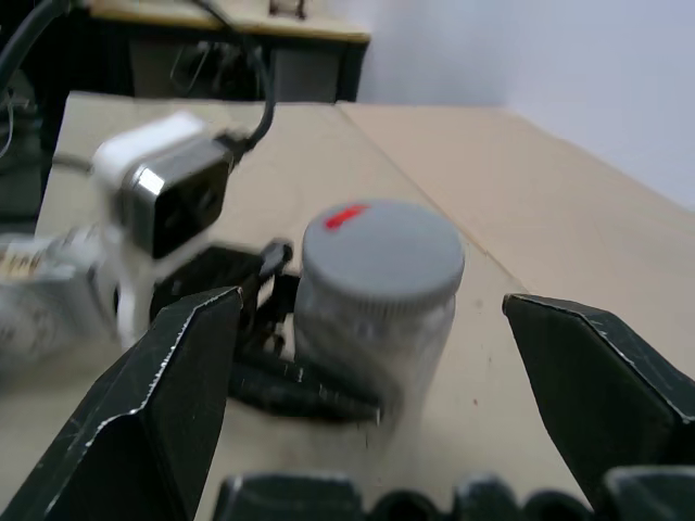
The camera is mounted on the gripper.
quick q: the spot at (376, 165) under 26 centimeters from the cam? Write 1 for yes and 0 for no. 0
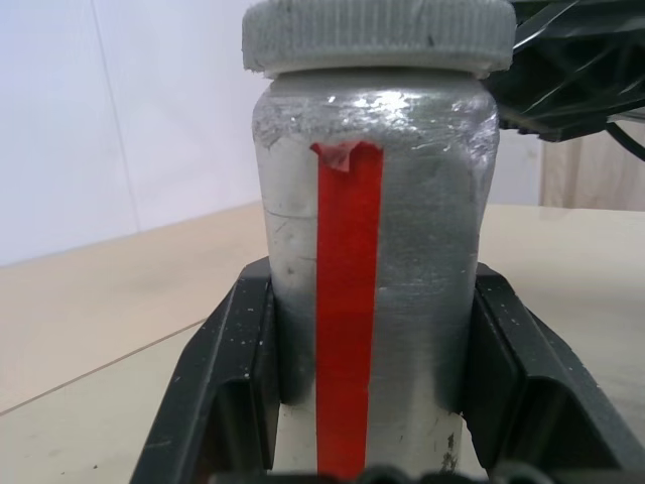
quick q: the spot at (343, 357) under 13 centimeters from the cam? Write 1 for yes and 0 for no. 1
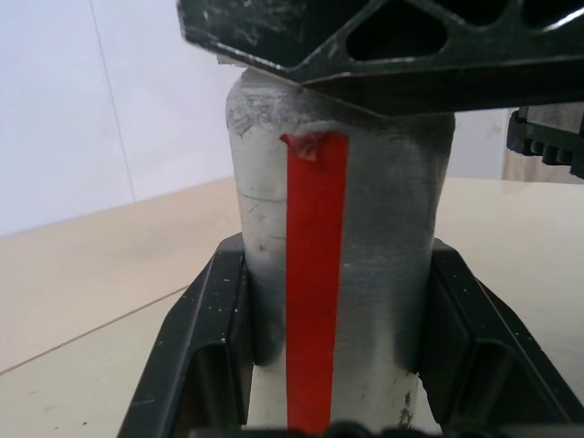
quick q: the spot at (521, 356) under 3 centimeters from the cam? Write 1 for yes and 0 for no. 0
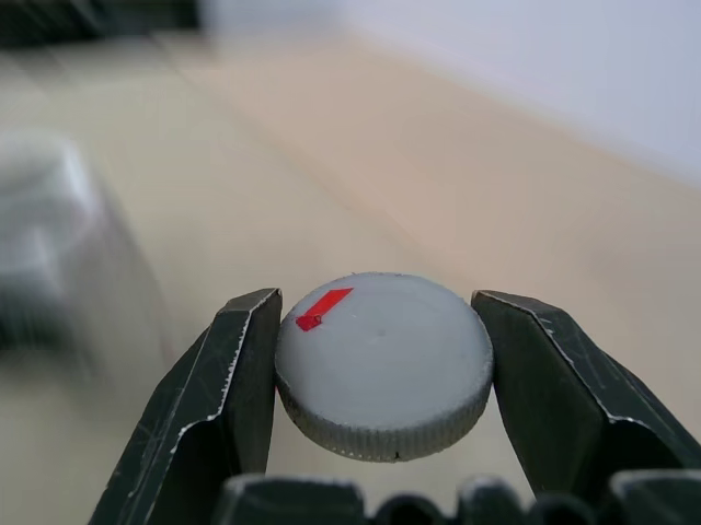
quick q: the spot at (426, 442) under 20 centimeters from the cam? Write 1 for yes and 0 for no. 1
